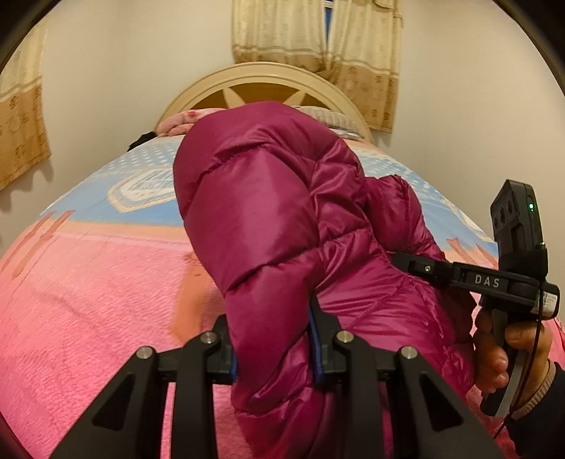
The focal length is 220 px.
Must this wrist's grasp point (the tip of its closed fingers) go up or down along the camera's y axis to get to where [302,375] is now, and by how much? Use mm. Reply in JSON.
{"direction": "down", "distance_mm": 20}

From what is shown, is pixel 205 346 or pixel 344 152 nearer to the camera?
pixel 205 346

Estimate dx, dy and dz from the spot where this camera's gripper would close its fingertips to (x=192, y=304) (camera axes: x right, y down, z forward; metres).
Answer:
(-0.101, 0.043, 0.110)

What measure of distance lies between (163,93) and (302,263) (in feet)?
6.47

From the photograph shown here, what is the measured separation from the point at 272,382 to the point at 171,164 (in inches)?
29.63

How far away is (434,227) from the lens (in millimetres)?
460

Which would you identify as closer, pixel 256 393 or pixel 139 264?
pixel 256 393

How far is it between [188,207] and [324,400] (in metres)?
0.12

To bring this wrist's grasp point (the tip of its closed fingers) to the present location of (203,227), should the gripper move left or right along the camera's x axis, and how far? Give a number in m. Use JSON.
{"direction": "left", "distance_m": 0.035}

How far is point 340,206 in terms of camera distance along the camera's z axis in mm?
141

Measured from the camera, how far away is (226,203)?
0.313 feet

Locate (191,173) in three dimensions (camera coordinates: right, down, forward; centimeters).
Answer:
(-4.7, -3.7, 10.9)

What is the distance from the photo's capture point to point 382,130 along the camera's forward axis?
1525 mm

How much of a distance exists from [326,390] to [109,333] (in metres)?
0.25

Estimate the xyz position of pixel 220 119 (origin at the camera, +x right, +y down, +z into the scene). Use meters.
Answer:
(-0.033, -0.072, 0.112)

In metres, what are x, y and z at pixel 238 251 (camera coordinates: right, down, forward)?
(-0.015, 0.005, 0.088)

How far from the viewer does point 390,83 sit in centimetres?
125.6

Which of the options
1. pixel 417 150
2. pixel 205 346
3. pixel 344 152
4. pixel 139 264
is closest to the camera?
pixel 205 346

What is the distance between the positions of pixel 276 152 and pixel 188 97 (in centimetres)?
177.9

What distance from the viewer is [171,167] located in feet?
2.06

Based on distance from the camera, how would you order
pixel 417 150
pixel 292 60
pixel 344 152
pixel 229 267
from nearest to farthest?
1. pixel 229 267
2. pixel 344 152
3. pixel 292 60
4. pixel 417 150

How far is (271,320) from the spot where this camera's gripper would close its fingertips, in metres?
0.05

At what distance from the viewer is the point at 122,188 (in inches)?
19.43

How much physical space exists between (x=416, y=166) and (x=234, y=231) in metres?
2.24

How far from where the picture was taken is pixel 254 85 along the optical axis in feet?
4.36

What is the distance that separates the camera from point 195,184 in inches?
4.21

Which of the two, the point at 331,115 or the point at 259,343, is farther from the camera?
the point at 331,115
